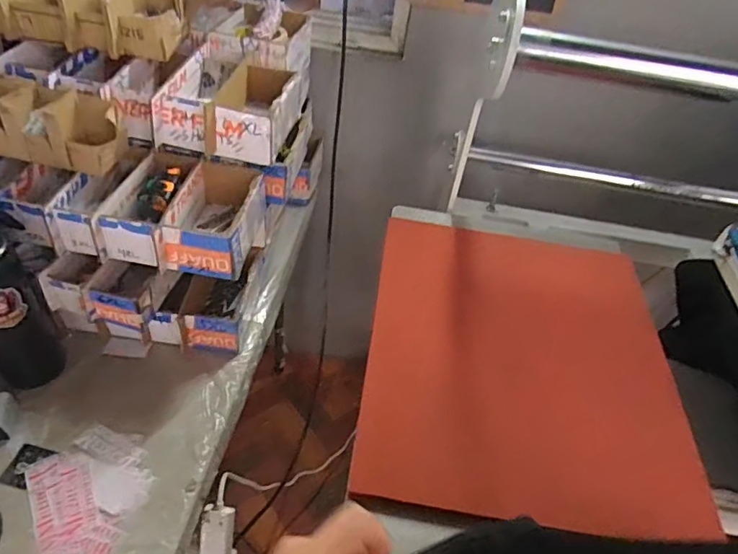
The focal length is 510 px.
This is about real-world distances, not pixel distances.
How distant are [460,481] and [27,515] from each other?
0.512 metres

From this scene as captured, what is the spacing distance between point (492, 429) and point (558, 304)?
0.656ft

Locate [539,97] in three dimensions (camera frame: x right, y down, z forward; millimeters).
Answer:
(451, -474, 1356)

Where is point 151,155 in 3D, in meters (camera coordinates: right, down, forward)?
(-0.309, -0.173, 0.729)

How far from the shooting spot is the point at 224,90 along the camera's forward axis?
30.59 inches

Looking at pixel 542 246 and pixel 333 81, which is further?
pixel 333 81

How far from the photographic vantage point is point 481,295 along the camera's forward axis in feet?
2.410

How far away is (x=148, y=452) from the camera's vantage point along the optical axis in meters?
0.666

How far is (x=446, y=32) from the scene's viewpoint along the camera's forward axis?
961 mm

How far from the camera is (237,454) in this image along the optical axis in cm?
142.3

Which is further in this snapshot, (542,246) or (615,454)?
(542,246)

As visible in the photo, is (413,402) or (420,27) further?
(420,27)

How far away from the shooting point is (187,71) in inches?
29.77

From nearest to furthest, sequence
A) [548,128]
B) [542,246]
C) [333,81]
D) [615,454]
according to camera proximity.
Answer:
[615,454] → [542,246] → [333,81] → [548,128]

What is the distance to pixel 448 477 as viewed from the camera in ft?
1.902

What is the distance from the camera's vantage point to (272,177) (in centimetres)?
77.4

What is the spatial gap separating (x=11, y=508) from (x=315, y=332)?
85.1cm

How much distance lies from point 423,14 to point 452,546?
90.9cm

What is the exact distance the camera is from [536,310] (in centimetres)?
70.4

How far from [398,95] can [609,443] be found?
0.772 metres

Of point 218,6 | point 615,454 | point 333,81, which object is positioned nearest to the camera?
point 615,454

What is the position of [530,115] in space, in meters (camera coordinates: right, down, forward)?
(0.445, -0.445, 1.409)

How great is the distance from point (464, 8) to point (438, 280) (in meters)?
0.518
